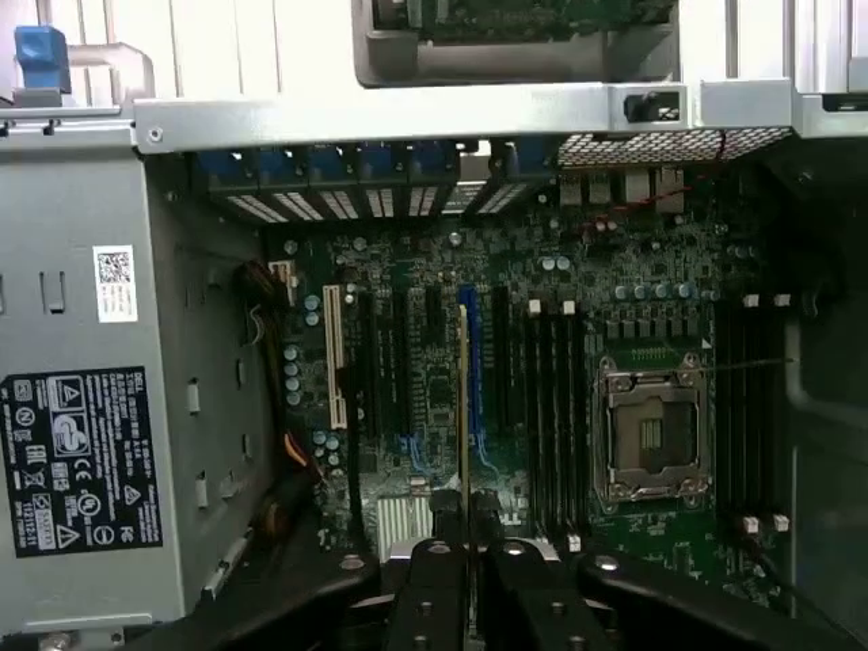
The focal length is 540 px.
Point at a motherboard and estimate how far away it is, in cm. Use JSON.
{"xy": [574, 311], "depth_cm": 32.2}
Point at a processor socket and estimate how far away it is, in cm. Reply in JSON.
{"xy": [648, 412], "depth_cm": 34.1}
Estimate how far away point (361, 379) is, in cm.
32.7
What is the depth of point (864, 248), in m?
0.286
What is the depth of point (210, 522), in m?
0.219
